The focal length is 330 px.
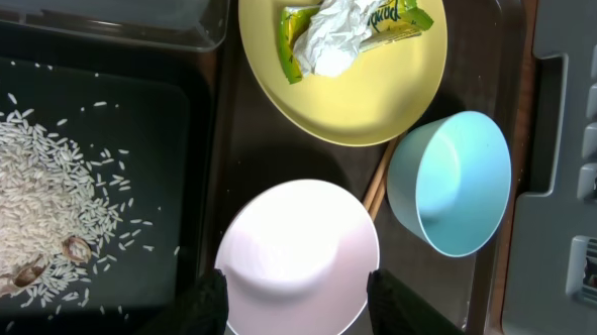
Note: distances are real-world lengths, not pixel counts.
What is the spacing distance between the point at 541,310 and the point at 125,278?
1.295ft

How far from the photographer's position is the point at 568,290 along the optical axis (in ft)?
1.046

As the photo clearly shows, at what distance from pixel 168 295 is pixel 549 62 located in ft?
1.439

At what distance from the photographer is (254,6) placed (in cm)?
23.2

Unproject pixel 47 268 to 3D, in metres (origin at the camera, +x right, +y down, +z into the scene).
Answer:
(-0.158, 0.064, 0.203)

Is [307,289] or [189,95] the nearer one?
[189,95]

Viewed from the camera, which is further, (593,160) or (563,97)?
(563,97)

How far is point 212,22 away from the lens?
0.231 m

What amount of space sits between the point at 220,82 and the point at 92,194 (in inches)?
4.49

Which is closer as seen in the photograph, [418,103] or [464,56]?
[418,103]

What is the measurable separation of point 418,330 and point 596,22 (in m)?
0.409

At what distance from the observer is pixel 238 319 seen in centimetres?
21.8

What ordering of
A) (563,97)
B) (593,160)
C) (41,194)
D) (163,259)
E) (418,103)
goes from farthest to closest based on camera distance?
1. (563,97)
2. (593,160)
3. (418,103)
4. (163,259)
5. (41,194)

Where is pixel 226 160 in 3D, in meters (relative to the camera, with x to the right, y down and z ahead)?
(-0.053, -0.005, 0.244)

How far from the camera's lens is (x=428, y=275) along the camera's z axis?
326 mm

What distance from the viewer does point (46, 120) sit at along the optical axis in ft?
0.654

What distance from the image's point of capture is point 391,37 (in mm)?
271

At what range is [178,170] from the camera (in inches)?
9.07

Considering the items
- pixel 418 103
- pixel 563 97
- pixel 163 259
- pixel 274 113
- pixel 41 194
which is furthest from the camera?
pixel 563 97

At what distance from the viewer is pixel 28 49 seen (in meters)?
0.193

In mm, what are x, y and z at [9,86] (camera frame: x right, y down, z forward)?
(-171, -48, 192)

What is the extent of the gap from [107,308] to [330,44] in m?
0.235

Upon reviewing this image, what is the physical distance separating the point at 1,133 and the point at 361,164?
0.251 m
